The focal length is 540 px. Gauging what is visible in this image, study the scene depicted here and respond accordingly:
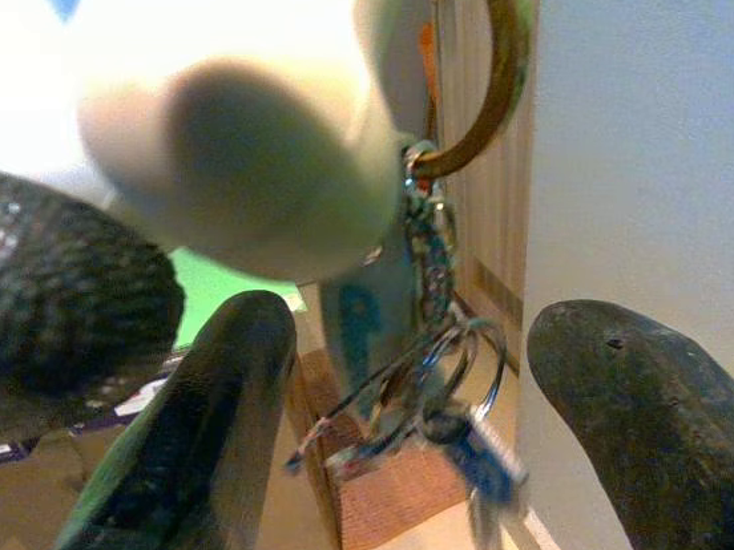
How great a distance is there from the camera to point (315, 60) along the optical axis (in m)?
0.06

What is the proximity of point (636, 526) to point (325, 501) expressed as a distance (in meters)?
0.81

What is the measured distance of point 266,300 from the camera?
9.9cm

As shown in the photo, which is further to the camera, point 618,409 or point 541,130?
point 541,130

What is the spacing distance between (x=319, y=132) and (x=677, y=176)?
0.40m

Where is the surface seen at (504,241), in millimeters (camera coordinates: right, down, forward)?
(238, -59, 929)

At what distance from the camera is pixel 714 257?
37.3 cm

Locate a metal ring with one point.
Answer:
(493, 91)

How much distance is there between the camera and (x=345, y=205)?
7.1cm

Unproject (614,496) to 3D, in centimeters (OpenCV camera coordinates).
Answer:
(3.6, 3.2, 7.6)

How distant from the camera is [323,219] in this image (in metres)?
0.07

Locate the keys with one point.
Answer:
(419, 369)

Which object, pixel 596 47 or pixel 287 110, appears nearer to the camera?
pixel 287 110

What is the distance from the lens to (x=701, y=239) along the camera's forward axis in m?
0.38

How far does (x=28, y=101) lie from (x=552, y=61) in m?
0.50

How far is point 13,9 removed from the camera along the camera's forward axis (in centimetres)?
6.5

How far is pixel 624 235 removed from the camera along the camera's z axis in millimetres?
458

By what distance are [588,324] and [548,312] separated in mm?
12

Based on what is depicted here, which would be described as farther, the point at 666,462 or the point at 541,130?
the point at 541,130
